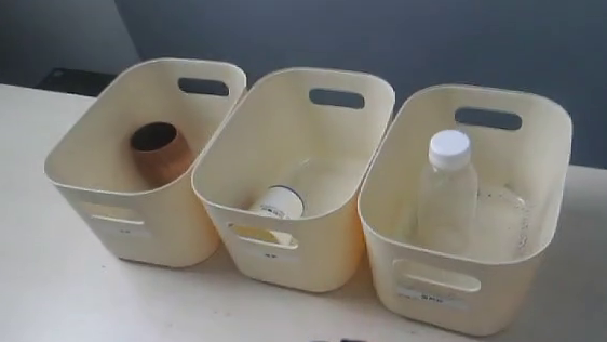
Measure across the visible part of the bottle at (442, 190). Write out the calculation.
Physical size ≈ 6.1 cm
Opposite edges: (419, 188), (477, 194)
Size in pixels = √((477 − 419)² + (194 − 188)²) = 58 px
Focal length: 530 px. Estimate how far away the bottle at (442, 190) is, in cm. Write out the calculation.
Distance from the camera = focal length × physical size ÷ size in pixels = 530 × 6.1 ÷ 58 = 55.7 cm
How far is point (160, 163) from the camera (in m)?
0.691
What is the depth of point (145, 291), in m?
0.631
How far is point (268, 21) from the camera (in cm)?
104.9
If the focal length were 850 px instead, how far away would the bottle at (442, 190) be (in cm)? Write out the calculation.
Distance from the camera = focal length × physical size ÷ size in pixels = 850 × 6.1 ÷ 58 = 89.4 cm
